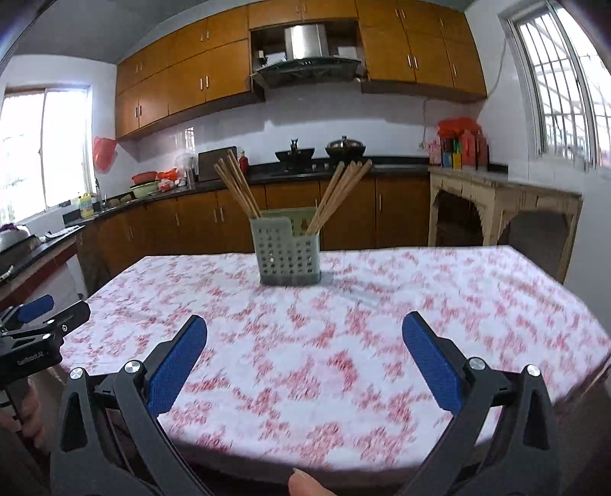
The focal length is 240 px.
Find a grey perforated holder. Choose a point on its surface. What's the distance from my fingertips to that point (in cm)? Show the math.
Where the fingertips would meet: pixel (307, 312), depth ≈ 12.9 cm
Grey perforated holder: pixel (289, 260), depth ≈ 45.7 cm
Forward = object depth - fingertip depth = 45.7 - 12.9 = 32.8 cm
Right of the fingertips ≈ -3.2 cm
Down from the fingertips ≈ -1.1 cm
Distance = √(forward² + right² + down²) = √(32.8² + (-3.2)² + (-1.1)²) = 33.0 cm
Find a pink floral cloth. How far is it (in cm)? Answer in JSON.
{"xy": [308, 377], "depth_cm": 26.0}
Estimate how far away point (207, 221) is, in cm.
171.1
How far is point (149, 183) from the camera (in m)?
1.966
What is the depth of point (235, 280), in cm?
51.4
